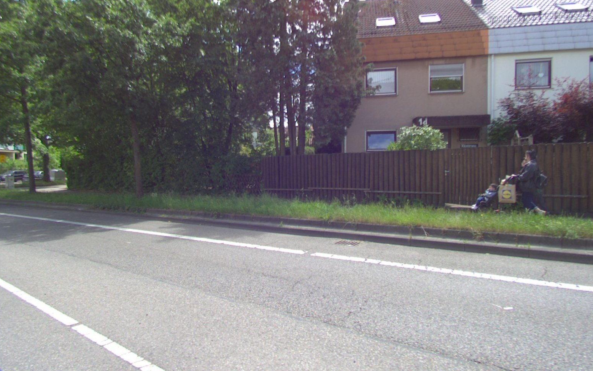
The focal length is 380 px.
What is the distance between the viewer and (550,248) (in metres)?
6.66

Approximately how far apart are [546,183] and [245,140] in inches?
501

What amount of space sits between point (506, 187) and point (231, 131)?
40.1ft

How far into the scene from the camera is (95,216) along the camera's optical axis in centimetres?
1433

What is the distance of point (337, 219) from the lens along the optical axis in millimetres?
9189

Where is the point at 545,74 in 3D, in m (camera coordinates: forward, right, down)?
(16.02, 10.32, -4.49)

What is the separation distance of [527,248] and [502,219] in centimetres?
122

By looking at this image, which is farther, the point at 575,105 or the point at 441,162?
the point at 575,105

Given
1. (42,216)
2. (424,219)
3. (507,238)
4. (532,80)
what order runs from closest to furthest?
1. (507,238)
2. (424,219)
3. (42,216)
4. (532,80)

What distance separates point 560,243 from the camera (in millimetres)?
6741

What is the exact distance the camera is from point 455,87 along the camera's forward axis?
19.5 metres

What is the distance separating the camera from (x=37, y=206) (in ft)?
58.5

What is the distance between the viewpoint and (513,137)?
14447 mm

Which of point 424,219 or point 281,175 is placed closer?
point 424,219

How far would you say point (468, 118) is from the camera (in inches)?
596

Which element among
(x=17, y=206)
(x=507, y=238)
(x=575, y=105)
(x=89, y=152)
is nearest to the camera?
(x=507, y=238)

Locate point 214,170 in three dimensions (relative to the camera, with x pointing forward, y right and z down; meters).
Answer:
(17.20, -3.75, -0.65)

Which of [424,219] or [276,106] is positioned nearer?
[424,219]

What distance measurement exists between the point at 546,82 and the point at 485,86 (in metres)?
2.43

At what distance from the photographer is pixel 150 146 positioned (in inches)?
792

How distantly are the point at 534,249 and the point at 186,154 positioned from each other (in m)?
15.0

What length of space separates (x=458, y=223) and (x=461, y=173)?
11.8 feet

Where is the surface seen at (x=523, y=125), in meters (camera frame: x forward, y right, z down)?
(14.24, 8.34, -2.15)
